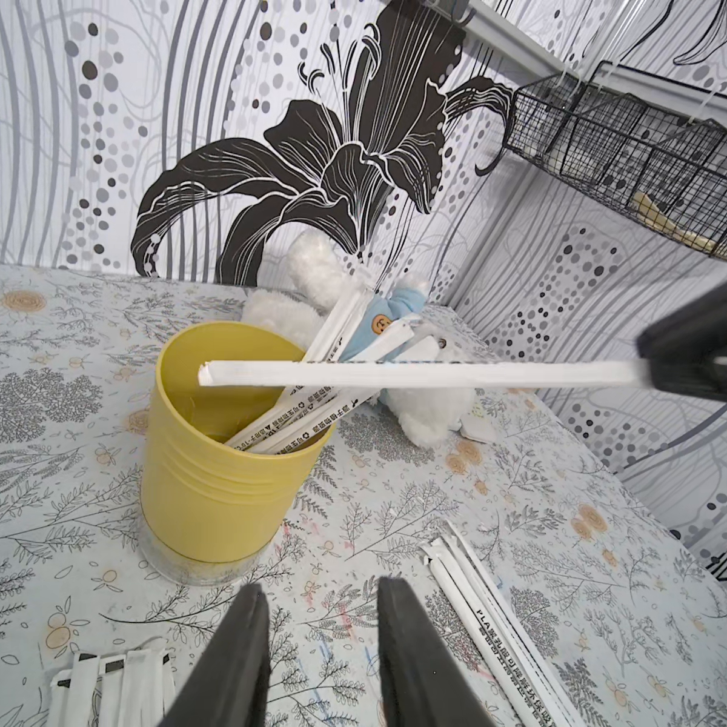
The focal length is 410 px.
The mustard-yellow cup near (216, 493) appears at a camera distance of 23cm.
To grasp the mustard-yellow cup, the jaws have to slide left.
